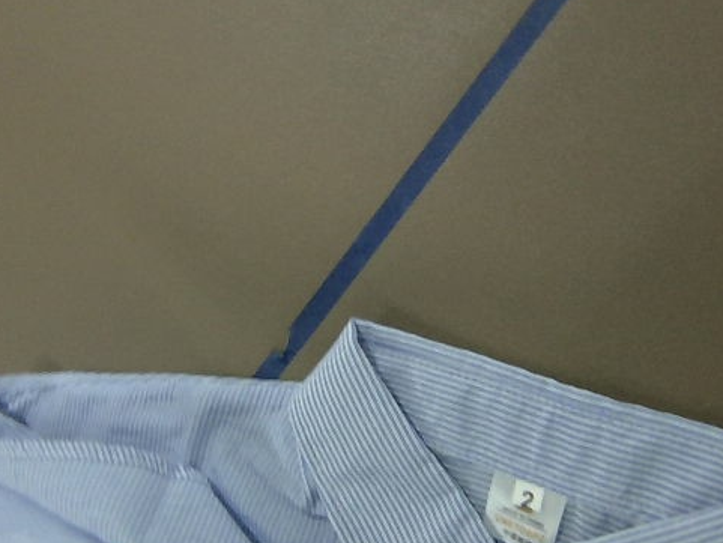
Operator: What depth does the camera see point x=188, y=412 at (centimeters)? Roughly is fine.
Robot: 29cm
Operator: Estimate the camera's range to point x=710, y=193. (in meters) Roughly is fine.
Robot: 0.23m
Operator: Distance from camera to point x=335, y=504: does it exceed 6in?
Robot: yes
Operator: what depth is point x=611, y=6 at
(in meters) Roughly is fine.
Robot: 0.25m
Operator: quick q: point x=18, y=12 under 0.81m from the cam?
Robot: yes
